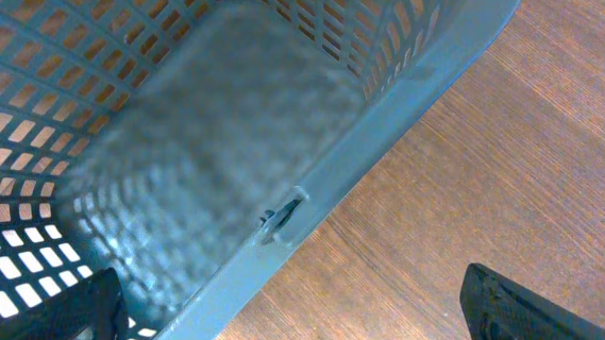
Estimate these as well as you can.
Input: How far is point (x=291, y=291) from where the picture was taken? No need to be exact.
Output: Approximately 400 millimeters
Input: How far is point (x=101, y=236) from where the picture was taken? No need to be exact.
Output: Approximately 405 millimeters
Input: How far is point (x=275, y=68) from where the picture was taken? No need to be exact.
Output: Approximately 400 millimeters
